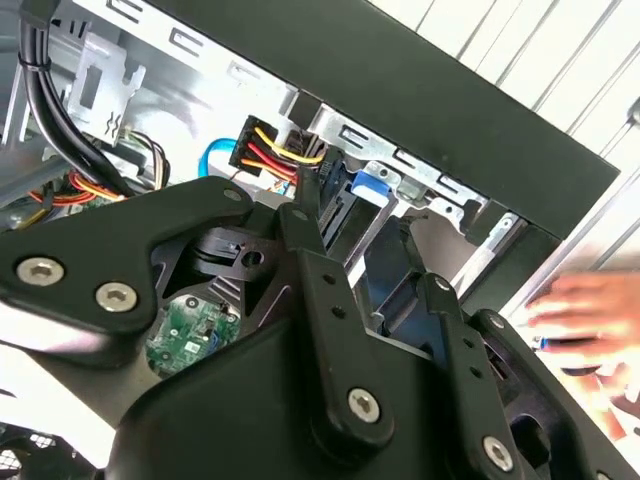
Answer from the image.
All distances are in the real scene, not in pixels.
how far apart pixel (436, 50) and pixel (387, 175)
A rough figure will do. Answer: 5 centimeters
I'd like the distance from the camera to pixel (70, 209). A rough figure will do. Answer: 33 centimeters
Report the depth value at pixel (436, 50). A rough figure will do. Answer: 14 centimeters
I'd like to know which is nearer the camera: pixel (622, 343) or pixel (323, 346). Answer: Pixel (323, 346)
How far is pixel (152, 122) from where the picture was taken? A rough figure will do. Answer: 31 centimeters
